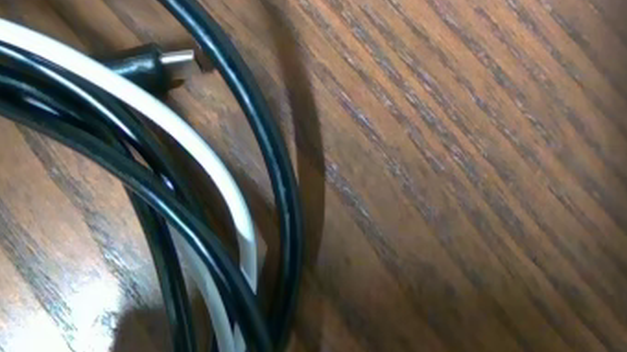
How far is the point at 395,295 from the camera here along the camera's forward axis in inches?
4.48

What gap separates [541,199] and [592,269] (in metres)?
0.02

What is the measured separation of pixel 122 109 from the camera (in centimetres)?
10.9

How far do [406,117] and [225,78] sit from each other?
0.116 ft

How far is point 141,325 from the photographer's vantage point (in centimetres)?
11.6

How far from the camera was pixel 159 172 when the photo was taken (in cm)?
11.3

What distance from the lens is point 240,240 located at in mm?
112

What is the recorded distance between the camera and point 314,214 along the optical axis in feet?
0.38

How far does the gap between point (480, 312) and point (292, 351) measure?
0.120 ft

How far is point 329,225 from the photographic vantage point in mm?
116

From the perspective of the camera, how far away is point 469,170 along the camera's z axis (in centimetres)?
11.6

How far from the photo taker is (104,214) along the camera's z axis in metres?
0.12

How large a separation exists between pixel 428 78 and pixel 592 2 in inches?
1.38

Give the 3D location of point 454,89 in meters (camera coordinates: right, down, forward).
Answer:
(0.027, -0.017, 0.118)

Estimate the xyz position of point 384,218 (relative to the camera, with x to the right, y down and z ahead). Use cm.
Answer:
(1.4, 0.8, 11.6)

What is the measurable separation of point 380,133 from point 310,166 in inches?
0.59

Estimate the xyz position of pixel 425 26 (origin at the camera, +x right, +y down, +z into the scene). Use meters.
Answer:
(0.022, -0.029, 0.120)

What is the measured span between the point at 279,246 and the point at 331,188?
0.01m
